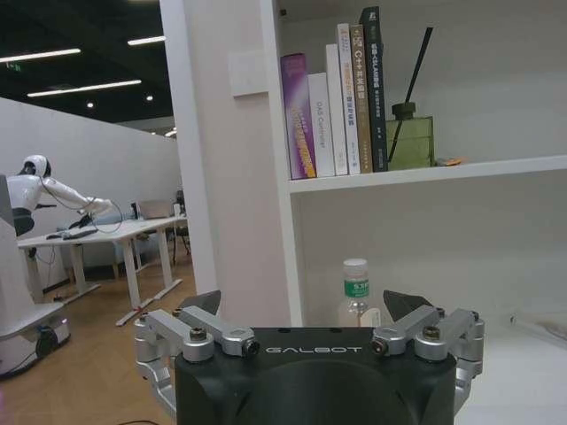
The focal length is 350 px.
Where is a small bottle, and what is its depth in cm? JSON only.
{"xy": [355, 267], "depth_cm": 56.4}
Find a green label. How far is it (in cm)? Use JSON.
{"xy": [355, 288], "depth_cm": 56.7}
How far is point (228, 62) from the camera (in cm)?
75.9
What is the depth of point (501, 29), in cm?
69.5
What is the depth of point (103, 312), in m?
3.160
